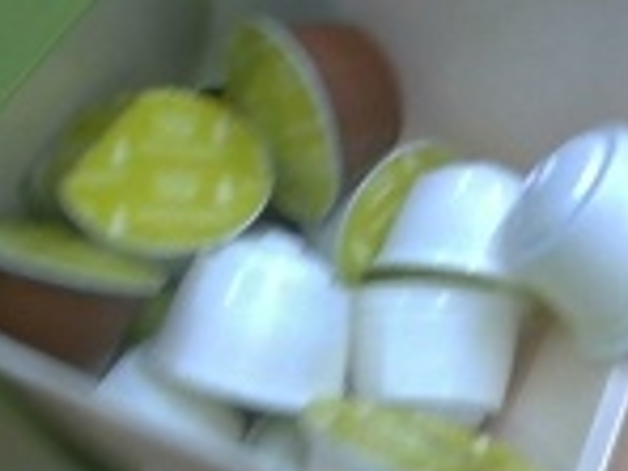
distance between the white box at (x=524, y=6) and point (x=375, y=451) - 11.0 cm
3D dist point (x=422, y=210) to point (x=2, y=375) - 11.0 cm
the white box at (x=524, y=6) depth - 21.6 cm
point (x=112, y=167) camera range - 22.8 cm
